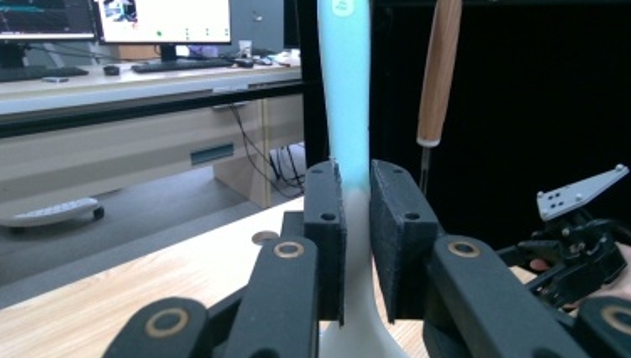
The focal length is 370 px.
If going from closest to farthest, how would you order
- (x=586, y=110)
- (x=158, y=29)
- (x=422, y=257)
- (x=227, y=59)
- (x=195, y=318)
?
(x=195, y=318) < (x=422, y=257) < (x=586, y=110) < (x=158, y=29) < (x=227, y=59)

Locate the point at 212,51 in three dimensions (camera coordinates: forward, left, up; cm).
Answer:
(184.0, 52.6, 65.0)

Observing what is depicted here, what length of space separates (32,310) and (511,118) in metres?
1.109

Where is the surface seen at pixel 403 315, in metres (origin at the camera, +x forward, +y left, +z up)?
(0.083, -0.020, -0.031)

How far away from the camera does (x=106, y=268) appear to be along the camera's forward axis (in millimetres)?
1452

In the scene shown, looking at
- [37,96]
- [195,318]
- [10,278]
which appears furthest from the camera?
[10,278]

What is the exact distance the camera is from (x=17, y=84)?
3.949 ft

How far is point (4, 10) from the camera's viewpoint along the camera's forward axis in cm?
130.7

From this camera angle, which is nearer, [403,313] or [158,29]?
[403,313]

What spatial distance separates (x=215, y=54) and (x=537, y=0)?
1.447 m

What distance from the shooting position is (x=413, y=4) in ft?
3.895

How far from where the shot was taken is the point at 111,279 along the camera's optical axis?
537 mm

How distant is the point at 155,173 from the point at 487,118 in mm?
1243

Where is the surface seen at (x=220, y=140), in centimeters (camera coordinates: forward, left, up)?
(162.9, 42.5, 17.3)

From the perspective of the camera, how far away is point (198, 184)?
2.154 m

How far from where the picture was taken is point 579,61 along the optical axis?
84.7 cm

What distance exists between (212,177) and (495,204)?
1.642 meters

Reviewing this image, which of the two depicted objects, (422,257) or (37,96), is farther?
(37,96)

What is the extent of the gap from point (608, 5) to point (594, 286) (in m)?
0.746

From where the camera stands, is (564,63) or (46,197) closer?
(564,63)

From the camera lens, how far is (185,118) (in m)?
1.492

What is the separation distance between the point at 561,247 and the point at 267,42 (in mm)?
4128

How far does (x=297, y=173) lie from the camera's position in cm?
212.6
